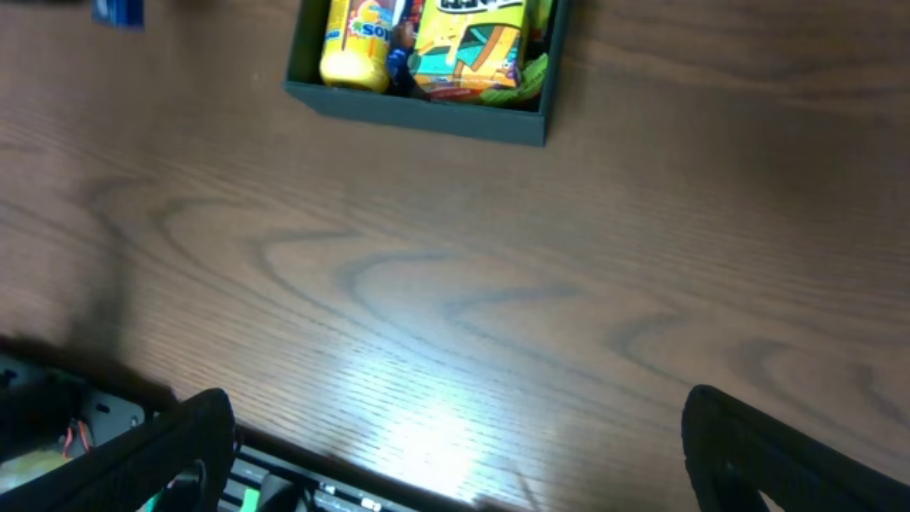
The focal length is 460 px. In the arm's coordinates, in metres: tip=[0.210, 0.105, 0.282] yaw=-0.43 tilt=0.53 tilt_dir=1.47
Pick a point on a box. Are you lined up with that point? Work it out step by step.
Box: at (491, 123)
Spot straight below the gripper: (517, 320)
Error right in the picture ≈ -0.017 m
Error up in the picture ≈ 0.150 m
Picture right, in the arm's axes = (cos(yaw), sin(yaw)) = (cos(-0.43), sin(-0.43)) = (0.909, -0.417)
Picture up, in the arm's axes = (-sin(yaw), cos(yaw)) = (0.417, 0.909)
Move = error right * picture right + error up * picture up = -0.017 * (0.909, -0.417) + 0.150 * (0.417, 0.909) = (0.047, 0.143) m
Target = tip + move = (0.210, 0.105) + (0.047, 0.143) = (0.257, 0.248) m
Distance to move = sqrt(0.047^2 + 0.143^2) = 0.151 m
Lined up (within 0.02 m)? 0.151 >= 0.02, so no
